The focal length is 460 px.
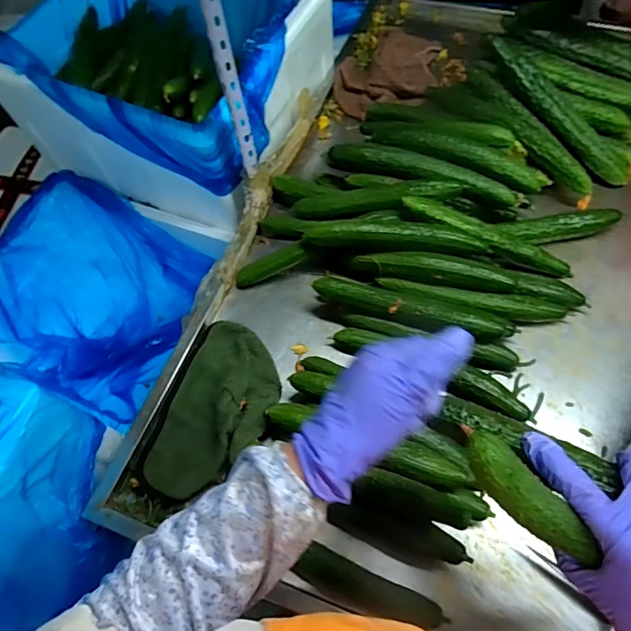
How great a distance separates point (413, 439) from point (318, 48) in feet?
2.226

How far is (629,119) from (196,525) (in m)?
0.840

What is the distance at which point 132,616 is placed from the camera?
27.6 centimetres

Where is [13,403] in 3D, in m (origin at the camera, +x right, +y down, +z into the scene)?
(-0.298, 0.089, 0.456)

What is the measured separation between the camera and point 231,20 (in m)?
0.890

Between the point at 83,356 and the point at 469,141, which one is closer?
the point at 469,141

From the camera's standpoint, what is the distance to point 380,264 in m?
0.633

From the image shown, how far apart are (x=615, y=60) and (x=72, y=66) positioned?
901 millimetres

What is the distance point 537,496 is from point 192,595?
232 mm

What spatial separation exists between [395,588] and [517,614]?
136 mm

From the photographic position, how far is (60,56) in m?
0.864

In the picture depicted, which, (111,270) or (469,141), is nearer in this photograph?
(469,141)

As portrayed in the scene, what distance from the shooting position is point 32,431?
1.521 ft

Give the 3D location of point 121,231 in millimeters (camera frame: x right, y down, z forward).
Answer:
(-374, -157, 927)

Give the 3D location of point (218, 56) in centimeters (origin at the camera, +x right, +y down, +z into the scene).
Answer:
(-11.0, -29.3, 56.9)

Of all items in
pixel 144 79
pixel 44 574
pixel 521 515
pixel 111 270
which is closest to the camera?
pixel 521 515

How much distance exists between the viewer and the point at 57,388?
879 mm

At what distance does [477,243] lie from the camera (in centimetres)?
61.9

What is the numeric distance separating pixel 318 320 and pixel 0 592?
1.518 ft

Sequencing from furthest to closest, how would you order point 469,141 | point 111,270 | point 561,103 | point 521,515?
point 111,270 → point 561,103 → point 469,141 → point 521,515

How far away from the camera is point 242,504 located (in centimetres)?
29.7

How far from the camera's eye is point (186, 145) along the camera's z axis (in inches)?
26.59

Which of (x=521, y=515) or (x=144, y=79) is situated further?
(x=144, y=79)
